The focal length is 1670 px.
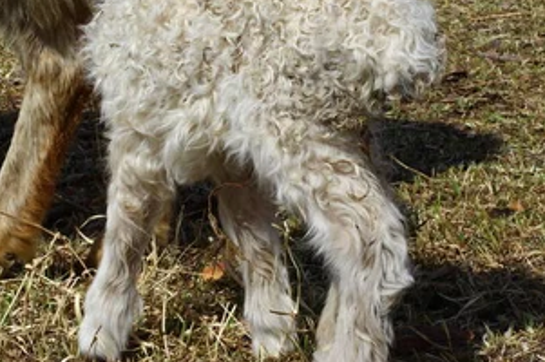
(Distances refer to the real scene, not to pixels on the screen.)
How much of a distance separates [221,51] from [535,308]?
1204 millimetres

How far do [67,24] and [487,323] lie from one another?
132cm

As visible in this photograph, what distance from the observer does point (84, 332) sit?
13.0ft

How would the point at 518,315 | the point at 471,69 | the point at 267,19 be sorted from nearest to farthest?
the point at 267,19
the point at 518,315
the point at 471,69

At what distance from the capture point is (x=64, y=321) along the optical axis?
4151 mm

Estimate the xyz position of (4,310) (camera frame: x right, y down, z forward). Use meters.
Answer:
(-0.67, 0.33, 4.20)

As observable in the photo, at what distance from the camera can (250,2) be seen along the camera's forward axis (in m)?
3.36

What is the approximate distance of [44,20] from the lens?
4.30m

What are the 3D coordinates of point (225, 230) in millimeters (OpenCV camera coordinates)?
(-112, 118, 3972)

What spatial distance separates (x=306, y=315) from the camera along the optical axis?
4124 mm

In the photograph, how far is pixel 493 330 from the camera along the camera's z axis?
13.3ft

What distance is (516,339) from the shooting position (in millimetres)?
3973

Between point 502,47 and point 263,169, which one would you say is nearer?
point 263,169

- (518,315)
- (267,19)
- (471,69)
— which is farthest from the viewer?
(471,69)

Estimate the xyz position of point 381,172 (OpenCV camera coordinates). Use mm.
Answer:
(232, -18, 3586)

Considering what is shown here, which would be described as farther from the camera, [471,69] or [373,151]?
[471,69]

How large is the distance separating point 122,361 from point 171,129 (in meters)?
0.71

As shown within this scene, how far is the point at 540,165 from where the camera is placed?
5061mm

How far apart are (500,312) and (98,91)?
1.15m

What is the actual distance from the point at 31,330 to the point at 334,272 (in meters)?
0.99

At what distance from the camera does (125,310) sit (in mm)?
3941

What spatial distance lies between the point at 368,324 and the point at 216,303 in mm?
907
